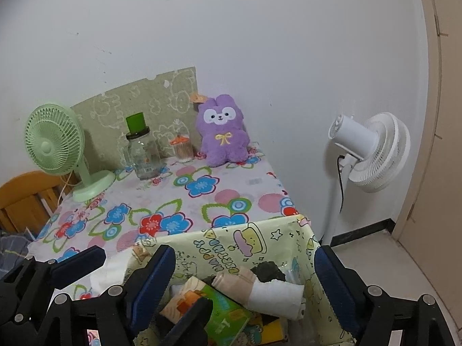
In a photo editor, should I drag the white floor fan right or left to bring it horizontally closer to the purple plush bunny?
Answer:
left
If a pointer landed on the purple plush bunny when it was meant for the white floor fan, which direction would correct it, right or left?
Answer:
right
